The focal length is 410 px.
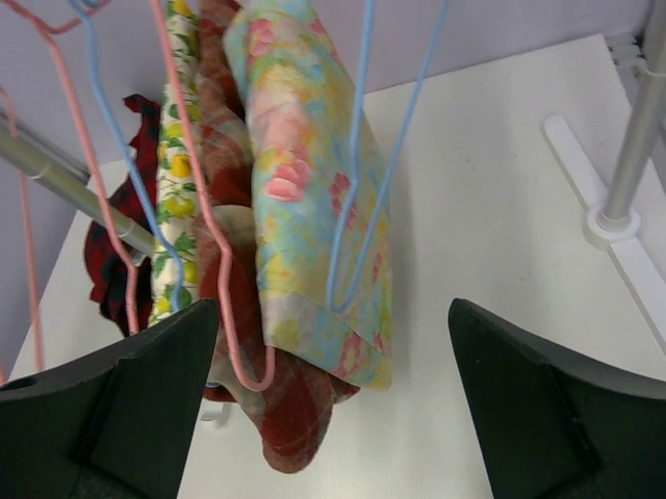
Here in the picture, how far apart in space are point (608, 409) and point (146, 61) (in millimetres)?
851

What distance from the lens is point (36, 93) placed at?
0.801m

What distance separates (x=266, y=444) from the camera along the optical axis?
9.83 inches

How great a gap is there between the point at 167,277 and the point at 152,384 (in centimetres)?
20.9

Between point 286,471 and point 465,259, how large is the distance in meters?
0.379

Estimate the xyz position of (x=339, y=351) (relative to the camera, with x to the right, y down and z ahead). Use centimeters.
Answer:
(0.2, 7.0, 29.3)

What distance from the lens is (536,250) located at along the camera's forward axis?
1.718 feet

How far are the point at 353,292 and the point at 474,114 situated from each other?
18.96 inches

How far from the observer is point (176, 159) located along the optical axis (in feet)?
1.063

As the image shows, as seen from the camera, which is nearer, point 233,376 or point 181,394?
point 181,394

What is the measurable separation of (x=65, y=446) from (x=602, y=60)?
0.786 meters

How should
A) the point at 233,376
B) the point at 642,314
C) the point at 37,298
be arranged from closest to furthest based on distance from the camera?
1. the point at 233,376
2. the point at 642,314
3. the point at 37,298

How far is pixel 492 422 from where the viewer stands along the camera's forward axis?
109 millimetres

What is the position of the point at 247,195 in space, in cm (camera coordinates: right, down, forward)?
(-6.5, -4.2, 29.3)

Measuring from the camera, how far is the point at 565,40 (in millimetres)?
661

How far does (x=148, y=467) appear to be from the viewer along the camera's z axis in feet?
0.310

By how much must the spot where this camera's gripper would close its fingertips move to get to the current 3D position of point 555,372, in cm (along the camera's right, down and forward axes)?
(4.5, 0.4, -6.9)

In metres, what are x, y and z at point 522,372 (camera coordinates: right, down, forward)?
(0.042, 0.027, 0.091)

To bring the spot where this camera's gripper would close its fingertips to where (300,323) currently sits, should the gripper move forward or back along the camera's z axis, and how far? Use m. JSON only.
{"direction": "forward", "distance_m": 0.097}

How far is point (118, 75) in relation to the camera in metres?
0.754

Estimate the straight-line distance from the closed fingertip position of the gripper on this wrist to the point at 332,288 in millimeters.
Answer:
128

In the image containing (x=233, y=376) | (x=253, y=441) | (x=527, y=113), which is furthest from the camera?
(x=527, y=113)

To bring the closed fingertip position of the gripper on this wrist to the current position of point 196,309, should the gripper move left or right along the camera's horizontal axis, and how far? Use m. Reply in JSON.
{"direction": "left", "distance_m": 0.043}

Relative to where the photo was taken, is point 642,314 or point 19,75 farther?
point 19,75

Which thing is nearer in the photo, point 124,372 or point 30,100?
point 124,372

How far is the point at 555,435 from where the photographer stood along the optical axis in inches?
3.05

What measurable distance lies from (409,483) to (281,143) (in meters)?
0.397
